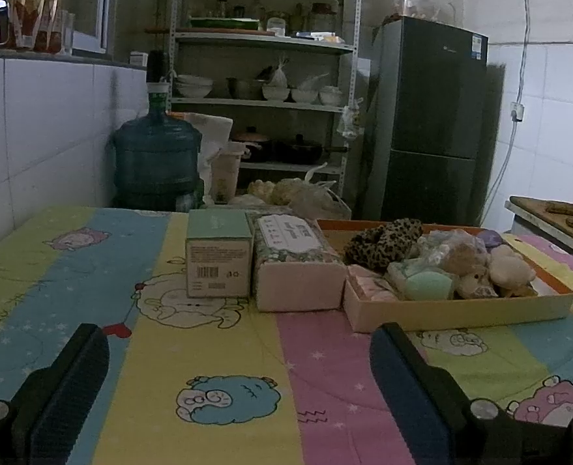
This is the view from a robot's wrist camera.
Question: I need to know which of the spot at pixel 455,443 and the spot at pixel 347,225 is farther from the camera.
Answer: the spot at pixel 347,225

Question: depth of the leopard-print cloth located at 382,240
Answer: 0.470 metres

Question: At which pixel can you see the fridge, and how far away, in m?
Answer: 427,136, 2.031 metres

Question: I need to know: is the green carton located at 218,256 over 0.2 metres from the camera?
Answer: yes

